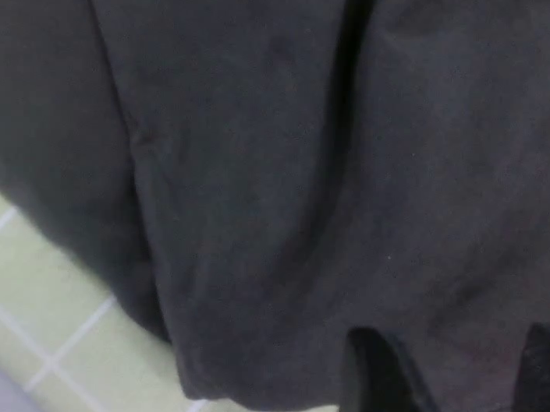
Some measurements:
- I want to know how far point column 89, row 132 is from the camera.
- 24.8 cm
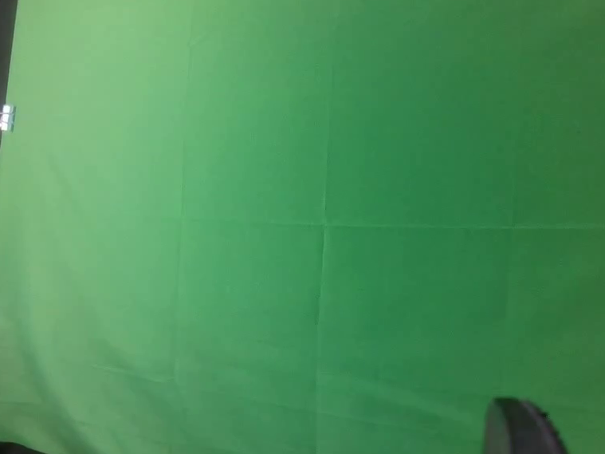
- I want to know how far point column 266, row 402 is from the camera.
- 76.0 cm
